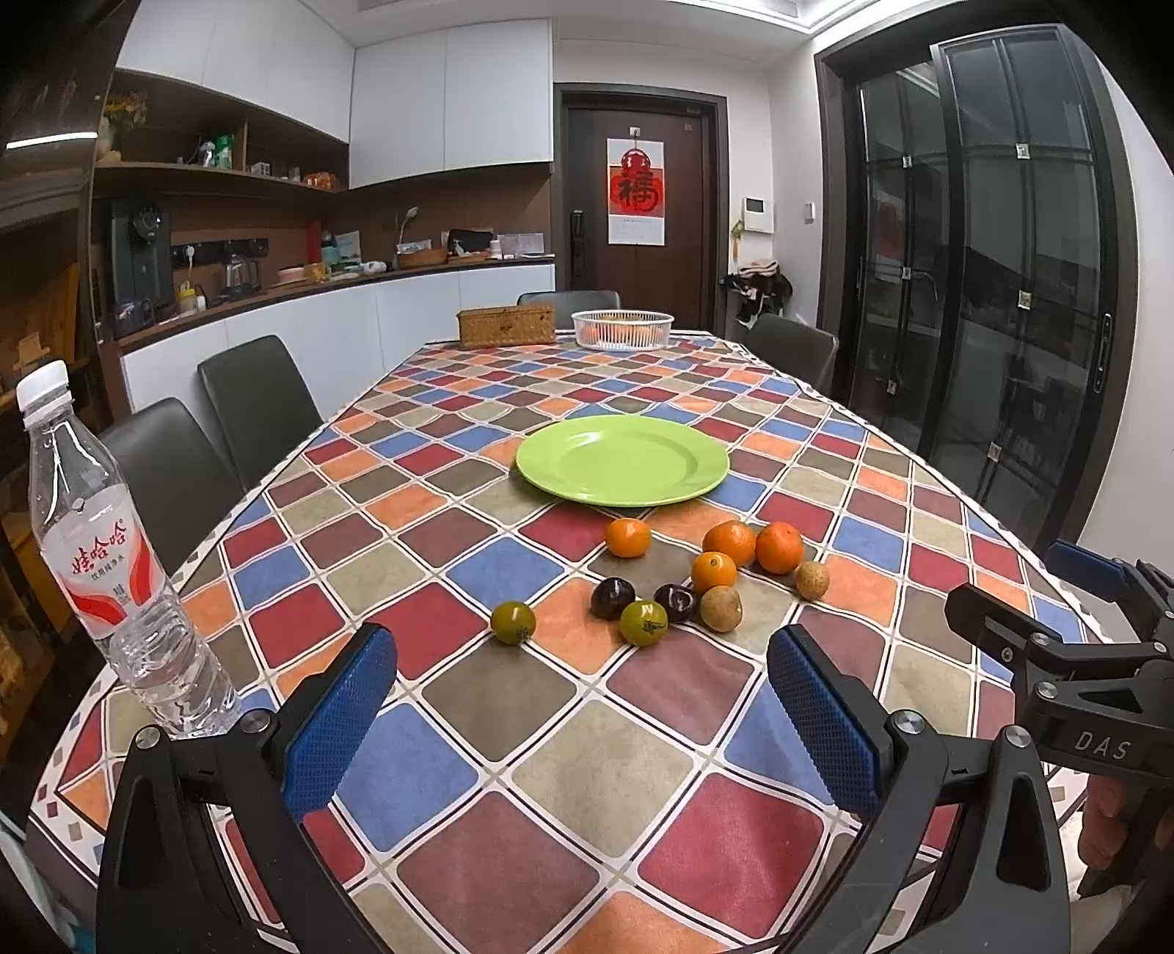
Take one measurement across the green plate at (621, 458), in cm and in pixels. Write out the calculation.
Actual size ≈ 22.1 cm
Edge pixels: (513, 460), (728, 460)
Size in pixels = 728 - 513 = 215 px
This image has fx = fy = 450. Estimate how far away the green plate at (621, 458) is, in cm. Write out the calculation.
Depth = focal length * actual size / size in pixels = 450 * 22.1 / 215 = 46.3 cm
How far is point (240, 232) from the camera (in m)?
1.214
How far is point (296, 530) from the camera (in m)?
0.381
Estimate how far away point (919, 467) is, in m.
0.480
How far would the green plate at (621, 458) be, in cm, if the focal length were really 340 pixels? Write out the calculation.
Depth = focal length * actual size / size in pixels = 340 * 22.1 / 215 = 34.9 cm
